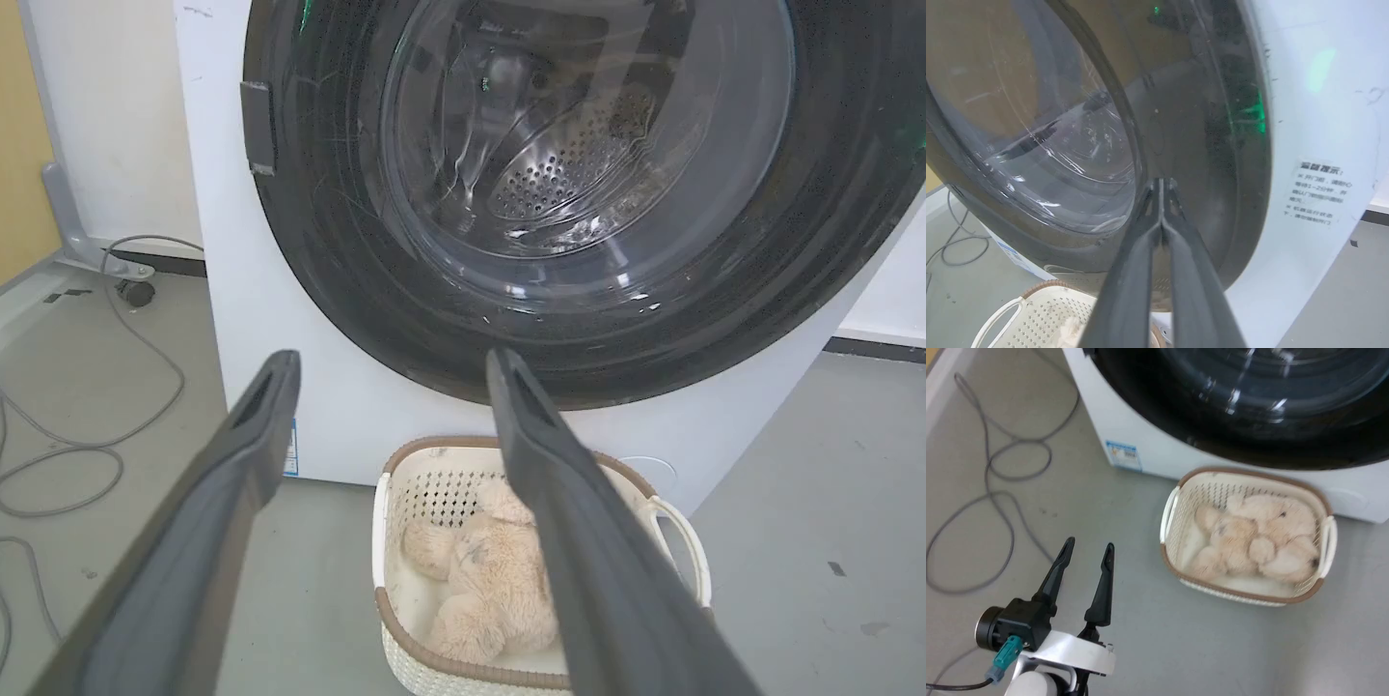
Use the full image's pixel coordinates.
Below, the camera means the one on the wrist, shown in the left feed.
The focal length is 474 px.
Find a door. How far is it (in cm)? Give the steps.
Location: (330, 242)
Edge pixels: (261, 205), (908, 205)
Apparent size = 908 - 261 = 647 px
Actual size ≈ 48.9 cm
Distance from the camera = focal length · actual size / apparent size = 474 · 48.9 / 647 = 35.8 cm
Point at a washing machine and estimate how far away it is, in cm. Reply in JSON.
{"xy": [223, 291], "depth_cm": 46.3}
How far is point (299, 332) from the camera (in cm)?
48.5
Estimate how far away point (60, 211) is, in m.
0.934
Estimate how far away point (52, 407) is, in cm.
73.4
